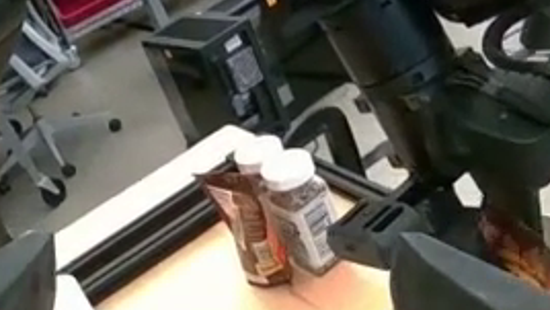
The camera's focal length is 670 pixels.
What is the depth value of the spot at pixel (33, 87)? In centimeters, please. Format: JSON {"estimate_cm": 292.7}
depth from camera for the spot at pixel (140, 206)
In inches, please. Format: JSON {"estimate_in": 31.6}
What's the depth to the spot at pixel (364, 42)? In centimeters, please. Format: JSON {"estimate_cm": 37.5}
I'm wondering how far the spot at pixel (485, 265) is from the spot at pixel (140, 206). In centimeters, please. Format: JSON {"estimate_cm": 73.3}
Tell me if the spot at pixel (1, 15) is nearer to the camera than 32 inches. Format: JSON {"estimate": true}
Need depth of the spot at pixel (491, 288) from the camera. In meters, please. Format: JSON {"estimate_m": 0.089}
